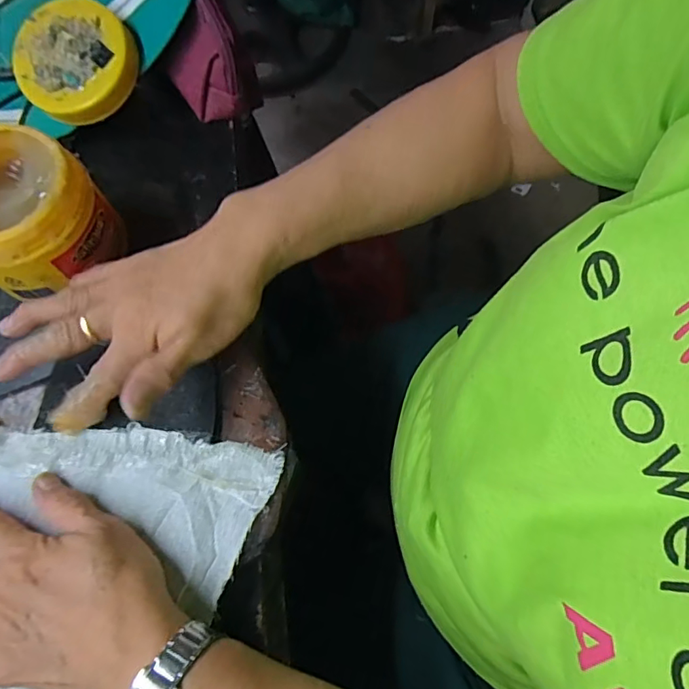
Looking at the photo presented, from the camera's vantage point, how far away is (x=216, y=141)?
45.2cm

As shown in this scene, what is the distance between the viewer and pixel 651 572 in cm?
17.7

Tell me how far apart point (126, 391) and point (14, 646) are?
0.140 m

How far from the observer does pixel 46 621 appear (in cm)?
26.9

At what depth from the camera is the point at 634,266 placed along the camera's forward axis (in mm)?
188

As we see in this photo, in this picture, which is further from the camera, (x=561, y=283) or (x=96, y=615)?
(x=96, y=615)

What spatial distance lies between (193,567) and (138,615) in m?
0.044

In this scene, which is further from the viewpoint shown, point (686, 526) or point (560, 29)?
point (560, 29)

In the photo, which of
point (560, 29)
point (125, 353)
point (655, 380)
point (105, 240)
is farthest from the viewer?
point (105, 240)

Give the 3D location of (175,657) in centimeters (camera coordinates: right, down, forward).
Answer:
(-8.1, 15.4, 24.8)

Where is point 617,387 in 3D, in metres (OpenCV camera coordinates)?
(0.105, 0.017, 0.186)

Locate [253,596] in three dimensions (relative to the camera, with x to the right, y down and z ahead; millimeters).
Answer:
(-56, 158, 316)

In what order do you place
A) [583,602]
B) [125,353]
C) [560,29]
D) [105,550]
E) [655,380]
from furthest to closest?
[125,353] > [105,550] > [560,29] > [583,602] > [655,380]

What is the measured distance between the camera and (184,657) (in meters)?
0.249

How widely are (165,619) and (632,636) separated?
0.222 meters

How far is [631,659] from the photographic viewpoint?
0.174 meters

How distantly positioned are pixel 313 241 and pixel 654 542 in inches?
9.56

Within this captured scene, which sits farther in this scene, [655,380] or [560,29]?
[560,29]

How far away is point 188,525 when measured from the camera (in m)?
0.309

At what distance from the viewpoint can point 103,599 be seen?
0.266 metres

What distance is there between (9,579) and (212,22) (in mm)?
398

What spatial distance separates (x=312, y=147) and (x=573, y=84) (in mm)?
1292

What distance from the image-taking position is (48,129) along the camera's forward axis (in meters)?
0.450
